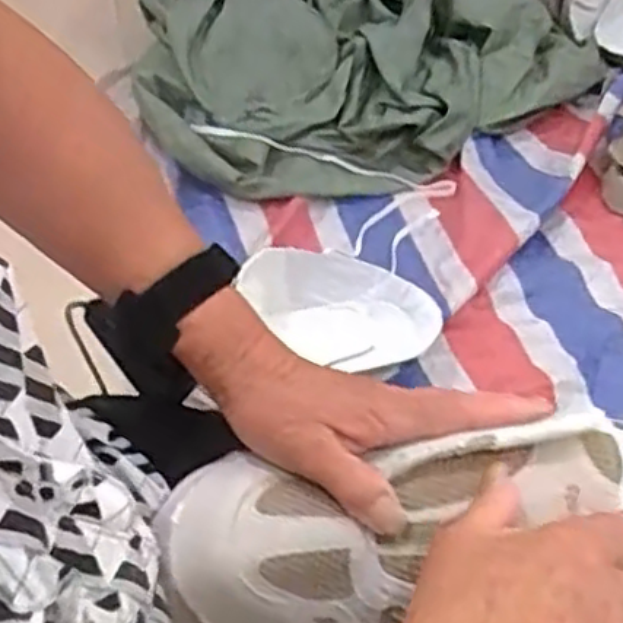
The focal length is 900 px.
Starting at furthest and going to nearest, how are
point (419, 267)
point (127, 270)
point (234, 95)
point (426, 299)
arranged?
1. point (234, 95)
2. point (419, 267)
3. point (426, 299)
4. point (127, 270)

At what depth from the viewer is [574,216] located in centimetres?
114.7

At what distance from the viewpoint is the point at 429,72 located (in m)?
1.273

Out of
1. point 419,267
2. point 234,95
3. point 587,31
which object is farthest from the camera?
point 587,31

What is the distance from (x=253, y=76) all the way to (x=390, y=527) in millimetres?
910

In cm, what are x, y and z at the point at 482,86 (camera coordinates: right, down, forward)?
(23.5, -30.9, 122.8)

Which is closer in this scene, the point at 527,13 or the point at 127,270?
the point at 127,270

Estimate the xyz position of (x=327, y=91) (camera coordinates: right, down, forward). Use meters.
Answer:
(0.022, -0.299, 1.219)

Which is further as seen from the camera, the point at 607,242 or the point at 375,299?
the point at 607,242

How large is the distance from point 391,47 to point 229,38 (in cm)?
22.4

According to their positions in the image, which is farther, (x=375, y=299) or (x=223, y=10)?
(x=223, y=10)

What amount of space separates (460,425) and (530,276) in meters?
0.674

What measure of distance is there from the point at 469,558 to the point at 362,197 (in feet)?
2.834

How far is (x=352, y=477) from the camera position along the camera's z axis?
1.377ft

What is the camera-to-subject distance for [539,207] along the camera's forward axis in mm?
1138

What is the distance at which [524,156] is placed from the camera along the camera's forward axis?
1235 mm

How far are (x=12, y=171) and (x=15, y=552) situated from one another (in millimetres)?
206

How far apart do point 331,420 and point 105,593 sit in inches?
5.64

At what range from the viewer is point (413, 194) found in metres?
1.172

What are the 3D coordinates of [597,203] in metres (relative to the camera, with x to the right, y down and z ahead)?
(0.371, -0.140, 1.155)

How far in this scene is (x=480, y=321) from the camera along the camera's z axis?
1043mm

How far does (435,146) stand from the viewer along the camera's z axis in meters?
1.182

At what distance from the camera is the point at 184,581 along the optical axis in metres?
0.417
